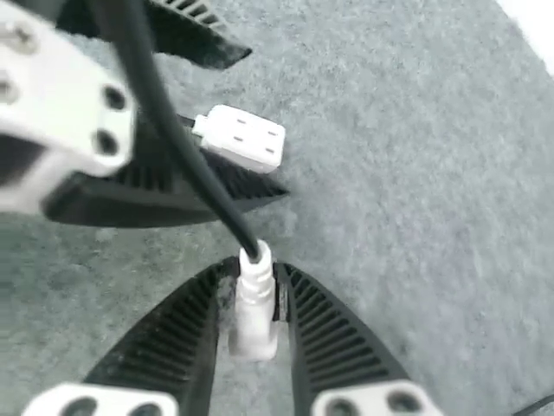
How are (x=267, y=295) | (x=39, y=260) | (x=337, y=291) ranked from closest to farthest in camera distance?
1. (x=267, y=295)
2. (x=39, y=260)
3. (x=337, y=291)

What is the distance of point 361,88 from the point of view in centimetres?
30.2

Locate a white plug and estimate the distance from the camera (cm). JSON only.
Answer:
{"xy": [253, 315], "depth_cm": 11.5}

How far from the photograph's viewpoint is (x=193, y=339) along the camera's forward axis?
0.308ft

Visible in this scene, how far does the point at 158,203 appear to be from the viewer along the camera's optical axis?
0.301 ft

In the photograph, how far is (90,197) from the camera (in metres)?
0.08

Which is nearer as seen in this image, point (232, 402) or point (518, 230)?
point (232, 402)

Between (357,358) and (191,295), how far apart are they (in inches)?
1.85

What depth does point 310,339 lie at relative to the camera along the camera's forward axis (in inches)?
3.82

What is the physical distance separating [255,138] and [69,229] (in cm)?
12.0

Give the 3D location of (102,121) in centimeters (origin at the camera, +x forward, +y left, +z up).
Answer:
(7.1, 3.3, 1.6)

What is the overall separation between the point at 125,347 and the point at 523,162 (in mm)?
352

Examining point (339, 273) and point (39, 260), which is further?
point (339, 273)

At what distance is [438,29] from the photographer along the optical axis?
0.34 metres

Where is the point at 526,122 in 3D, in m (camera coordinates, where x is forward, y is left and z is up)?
(0.345, -0.213, 0.076)

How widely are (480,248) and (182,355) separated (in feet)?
0.91

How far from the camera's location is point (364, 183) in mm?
286

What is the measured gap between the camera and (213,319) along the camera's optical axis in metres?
0.10
